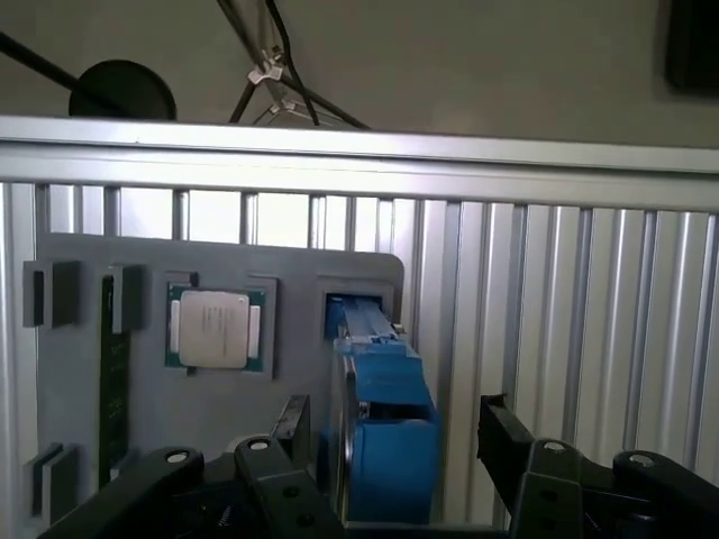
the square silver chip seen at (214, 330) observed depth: 243 millimeters.
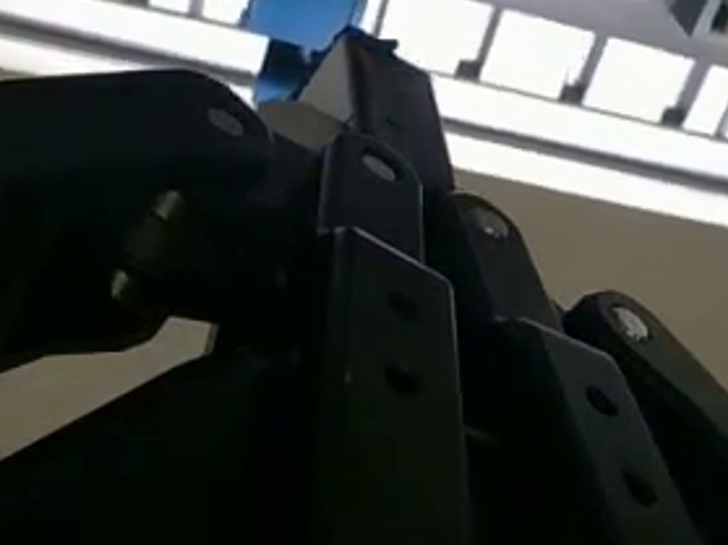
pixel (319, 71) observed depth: 156 millimeters.
